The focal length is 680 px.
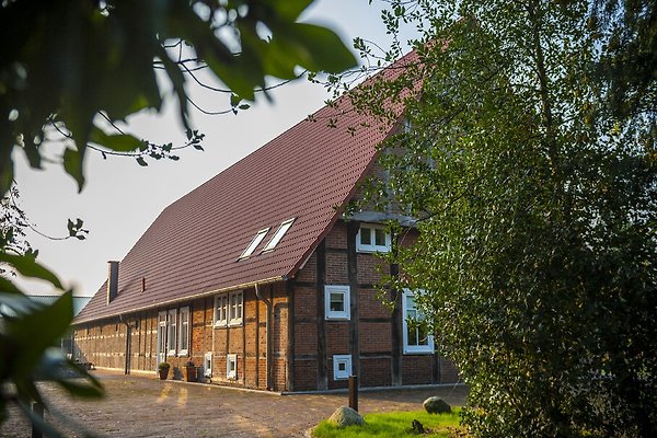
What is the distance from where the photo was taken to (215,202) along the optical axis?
1008 inches

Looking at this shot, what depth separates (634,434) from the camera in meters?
6.18

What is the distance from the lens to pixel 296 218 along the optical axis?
17.0 m

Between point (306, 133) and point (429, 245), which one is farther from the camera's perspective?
point (306, 133)

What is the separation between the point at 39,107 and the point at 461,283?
6.81 meters

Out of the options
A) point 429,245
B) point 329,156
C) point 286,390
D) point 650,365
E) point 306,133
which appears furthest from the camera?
point 306,133

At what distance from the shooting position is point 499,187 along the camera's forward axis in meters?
6.78

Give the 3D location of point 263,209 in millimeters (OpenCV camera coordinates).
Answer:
(-1918, -274, 19875)

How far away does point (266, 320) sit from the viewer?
15.9 meters

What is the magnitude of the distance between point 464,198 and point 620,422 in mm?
2639

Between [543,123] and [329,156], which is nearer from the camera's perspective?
[543,123]

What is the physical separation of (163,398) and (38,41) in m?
14.8

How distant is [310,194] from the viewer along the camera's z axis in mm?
17516

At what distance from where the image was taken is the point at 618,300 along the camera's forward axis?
6.07 m

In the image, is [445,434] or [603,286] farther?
[445,434]

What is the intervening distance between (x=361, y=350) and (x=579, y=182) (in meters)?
10.1

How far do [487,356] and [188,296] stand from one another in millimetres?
13517

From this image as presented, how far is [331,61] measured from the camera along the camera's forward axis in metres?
0.59

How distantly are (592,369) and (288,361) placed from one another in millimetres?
9541

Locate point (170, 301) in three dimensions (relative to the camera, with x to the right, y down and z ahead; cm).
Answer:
(-482, 252, 2055)

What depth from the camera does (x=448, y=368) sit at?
56.3 feet

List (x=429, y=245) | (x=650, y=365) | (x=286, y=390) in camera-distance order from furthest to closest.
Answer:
(x=286, y=390) → (x=429, y=245) → (x=650, y=365)

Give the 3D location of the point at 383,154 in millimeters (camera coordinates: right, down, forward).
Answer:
(652, -756, 7965)
